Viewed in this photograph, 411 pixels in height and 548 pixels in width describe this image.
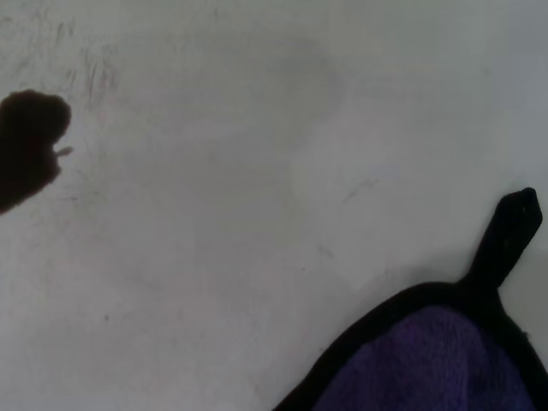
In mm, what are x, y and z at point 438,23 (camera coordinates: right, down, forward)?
(77, -89, 254)

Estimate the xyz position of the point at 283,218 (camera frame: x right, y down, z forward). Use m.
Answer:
(0.002, 0.005, 0.227)

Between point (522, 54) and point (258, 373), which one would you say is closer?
point (258, 373)

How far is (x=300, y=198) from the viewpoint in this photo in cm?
23.0

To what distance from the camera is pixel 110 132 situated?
230 mm

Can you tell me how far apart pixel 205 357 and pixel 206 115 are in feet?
0.346

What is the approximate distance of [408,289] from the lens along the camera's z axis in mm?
222

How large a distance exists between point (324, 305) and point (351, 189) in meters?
0.053

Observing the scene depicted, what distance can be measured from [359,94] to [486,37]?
2.80 inches

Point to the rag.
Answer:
(437, 359)

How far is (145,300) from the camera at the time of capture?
0.214 metres

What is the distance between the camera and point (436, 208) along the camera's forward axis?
0.764ft

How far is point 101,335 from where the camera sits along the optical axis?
8.27 inches

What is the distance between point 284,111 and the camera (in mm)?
238

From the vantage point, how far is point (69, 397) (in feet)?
0.666

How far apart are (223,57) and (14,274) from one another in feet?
0.427
